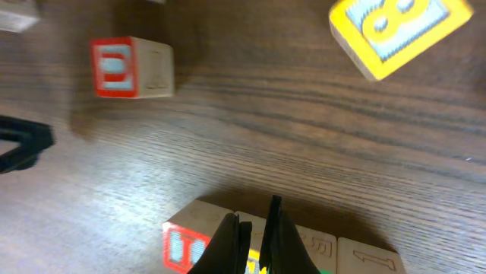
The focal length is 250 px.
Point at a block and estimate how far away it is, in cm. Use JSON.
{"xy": [132, 60], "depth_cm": 12.3}
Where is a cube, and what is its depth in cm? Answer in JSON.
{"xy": [19, 14], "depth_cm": 17.2}
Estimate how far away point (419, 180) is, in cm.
11.4
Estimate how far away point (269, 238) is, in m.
0.077
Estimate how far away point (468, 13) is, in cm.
7.4
